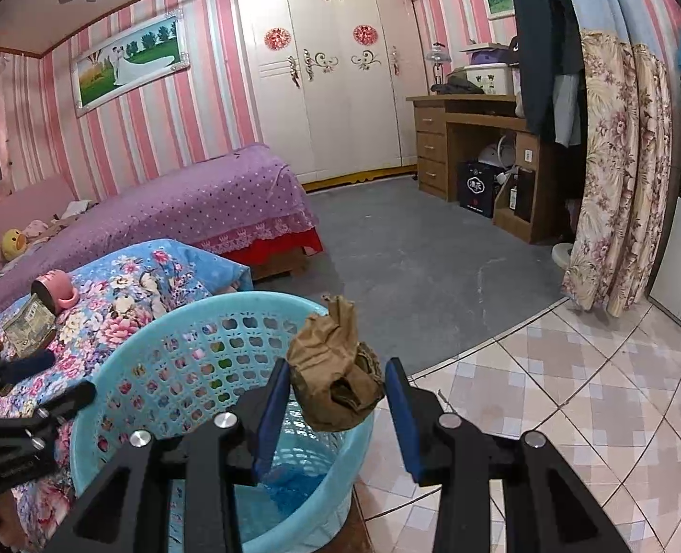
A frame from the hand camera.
distance from camera to the basket seen at column 182, row 328:
26.8 cm
nearer to lens (the crumpled brown paper wad seen at column 335, row 376 / the surface at column 516, row 212):
The crumpled brown paper wad seen at column 335, row 376
more remote of the surface at column 470, row 196 and the surface at column 337, row 390:
The surface at column 470, row 196
estimated depth of the surface at column 439, row 58:
156.5 cm
the crumpled brown paper wad seen at column 335, row 376 / the basket seen at column 182, row 328 distance:
22.8 cm
